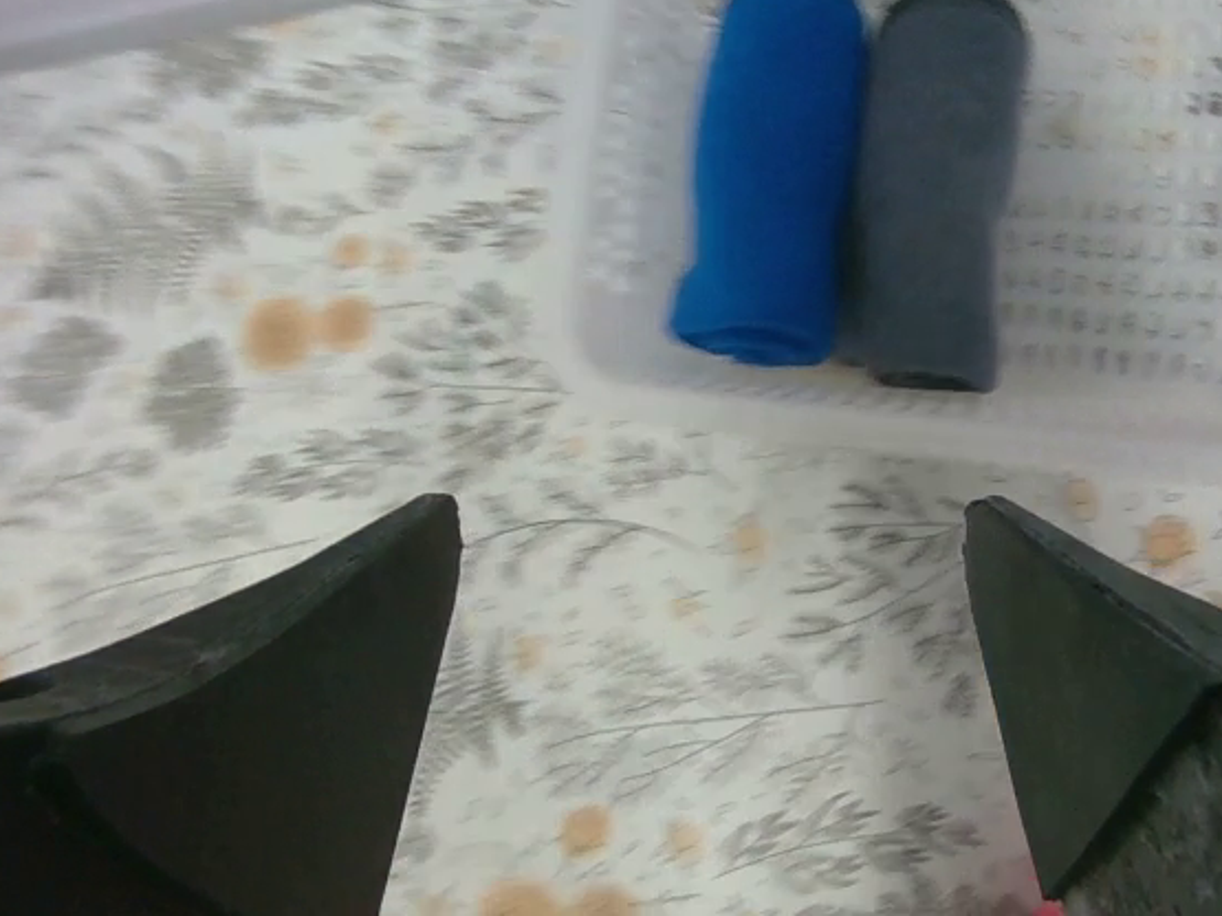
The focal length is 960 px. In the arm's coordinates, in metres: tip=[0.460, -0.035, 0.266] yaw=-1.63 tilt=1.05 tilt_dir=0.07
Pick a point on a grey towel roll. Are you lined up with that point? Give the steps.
Grey towel roll: pixel (936, 166)
Going straight down, the gripper lands at: (861, 533)
Error right in the image ≈ 0.037 m
Error up in the image ≈ 0.133 m
Image right, in the arm's axes = (cos(yaw), sin(yaw)) = (cos(-1.63), sin(-1.63)) = (-0.059, -0.998)
Image up, in the arm's axes = (-sin(yaw), cos(yaw)) = (0.998, -0.059)
Move = error right × image right + error up × image up = 0.037 × (-0.059, -0.998) + 0.133 × (0.998, -0.059) = (0.131, -0.045) m
New position = tip + move = (0.460, -0.035) + (0.131, -0.045) = (0.591, -0.080) m
Length of the move = √(0.131² + (-0.045)²) = 0.139 m
Lined up (within 0.02 m)? 0.139 ≥ 0.02, so no
